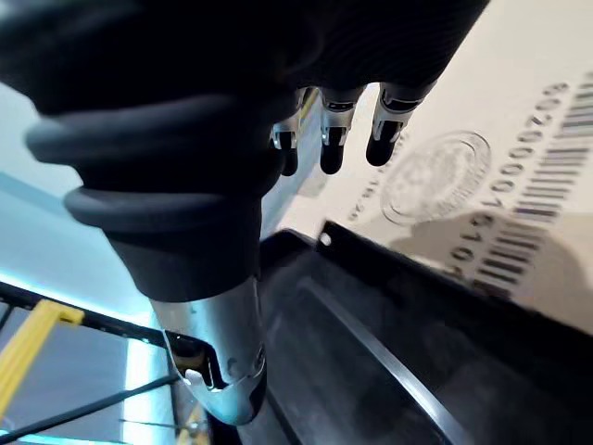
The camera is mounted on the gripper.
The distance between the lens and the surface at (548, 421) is 11 centimeters.
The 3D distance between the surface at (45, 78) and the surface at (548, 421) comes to 18 centimeters.
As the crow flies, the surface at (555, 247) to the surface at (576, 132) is 6 centimeters.
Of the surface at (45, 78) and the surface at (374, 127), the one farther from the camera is the surface at (374, 127).
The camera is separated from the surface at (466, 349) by 15 centimeters.
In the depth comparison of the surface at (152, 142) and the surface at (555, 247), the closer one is the surface at (152, 142).
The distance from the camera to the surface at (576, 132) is 14 centimeters.
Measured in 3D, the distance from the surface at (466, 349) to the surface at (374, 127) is 13 centimeters.
